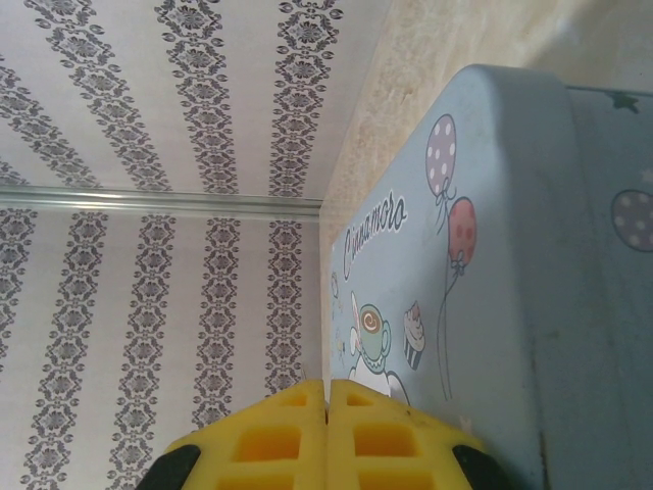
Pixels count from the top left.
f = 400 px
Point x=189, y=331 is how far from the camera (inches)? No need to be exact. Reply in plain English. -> Measured from the camera, point x=189, y=331 is 31 inches away.
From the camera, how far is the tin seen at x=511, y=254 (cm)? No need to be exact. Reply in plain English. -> The depth of the tin seen at x=511, y=254 is 7 centimetres.
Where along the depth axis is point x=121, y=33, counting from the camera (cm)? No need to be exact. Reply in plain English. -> The distance from the camera to point x=121, y=33 is 46 centimetres.
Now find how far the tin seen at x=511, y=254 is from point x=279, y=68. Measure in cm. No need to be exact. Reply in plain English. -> Measured in 3D, the distance from point x=279, y=68 to the tin seen at x=511, y=254 is 52 centimetres.
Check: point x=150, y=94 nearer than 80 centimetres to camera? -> yes
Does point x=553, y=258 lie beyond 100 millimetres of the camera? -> no
